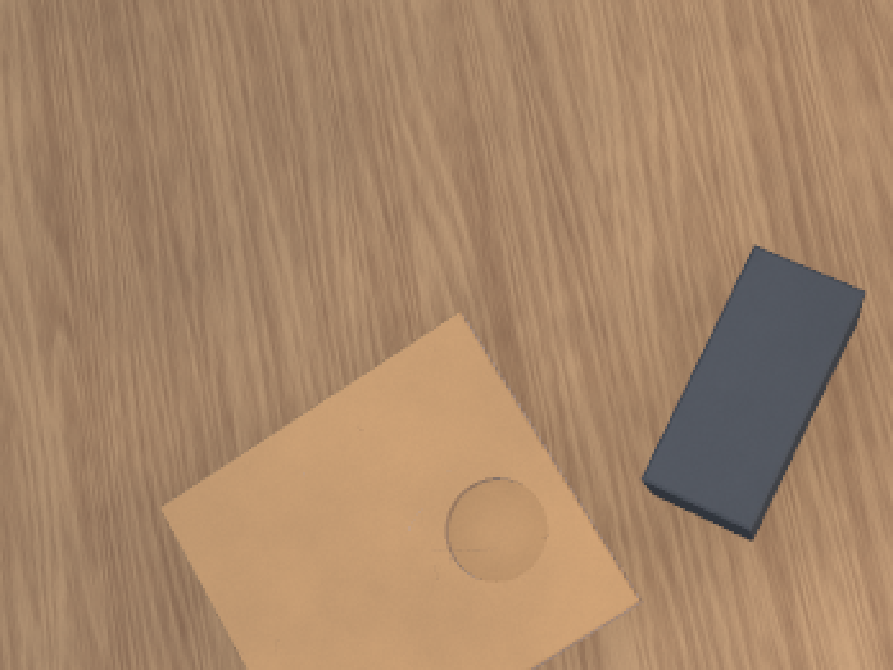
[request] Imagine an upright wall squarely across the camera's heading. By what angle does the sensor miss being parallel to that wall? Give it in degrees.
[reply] 72°
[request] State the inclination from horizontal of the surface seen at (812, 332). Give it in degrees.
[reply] 0°
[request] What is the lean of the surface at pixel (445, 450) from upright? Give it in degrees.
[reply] 90°
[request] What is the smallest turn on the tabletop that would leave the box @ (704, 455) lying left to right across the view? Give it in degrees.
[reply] 63°
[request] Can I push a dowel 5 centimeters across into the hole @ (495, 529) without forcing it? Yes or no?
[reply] no
